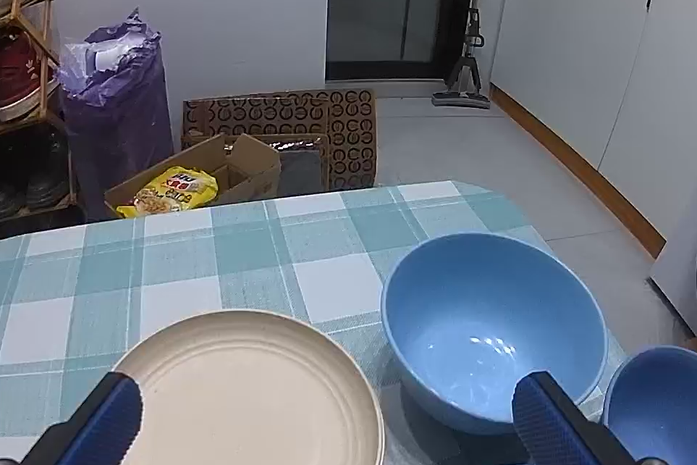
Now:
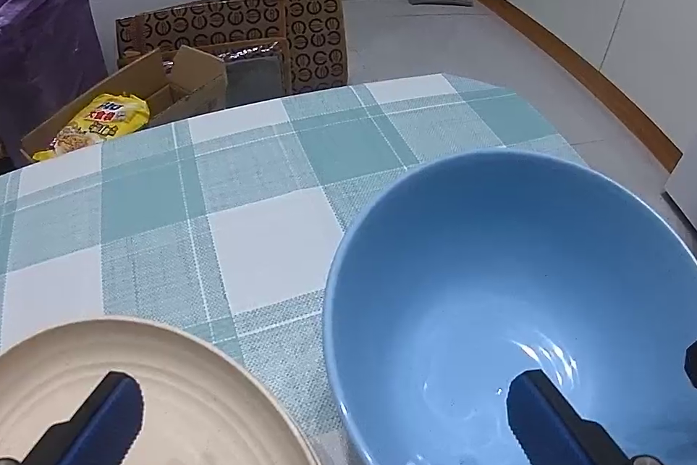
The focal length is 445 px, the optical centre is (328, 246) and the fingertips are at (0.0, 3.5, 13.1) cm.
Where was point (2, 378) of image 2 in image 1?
[149, 349]
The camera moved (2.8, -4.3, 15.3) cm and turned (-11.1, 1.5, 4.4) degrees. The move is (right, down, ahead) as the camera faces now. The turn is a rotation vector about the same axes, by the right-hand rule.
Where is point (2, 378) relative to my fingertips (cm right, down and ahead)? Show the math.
Same point in image 1: (149, 349)
Lens distortion: too large to triangulate
Depth ≈ 16.8 cm
Right of the camera ≈ -16.0 cm
Down from the camera ≈ 6.5 cm
Offset = (right, down, depth) - fingertips = (-16.0, 6.5, 16.8) - (0.0, 3.5, 13.1) = (-16.0, 3.0, 3.7) cm
If I closed now, would that point be between the fingertips? no
